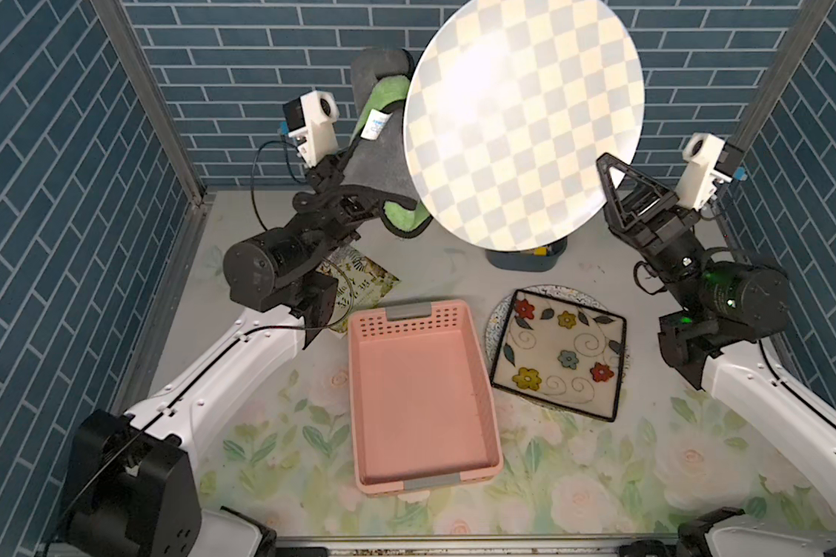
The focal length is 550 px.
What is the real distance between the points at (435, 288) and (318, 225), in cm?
53.0
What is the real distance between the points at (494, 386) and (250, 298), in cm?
52.6
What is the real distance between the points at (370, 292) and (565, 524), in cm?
51.3
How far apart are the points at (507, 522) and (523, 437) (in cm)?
13.0
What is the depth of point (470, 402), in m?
0.918
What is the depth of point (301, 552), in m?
0.767
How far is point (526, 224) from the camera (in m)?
0.560
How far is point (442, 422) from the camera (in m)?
0.887
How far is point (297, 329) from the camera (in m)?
0.564
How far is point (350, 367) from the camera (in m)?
0.867
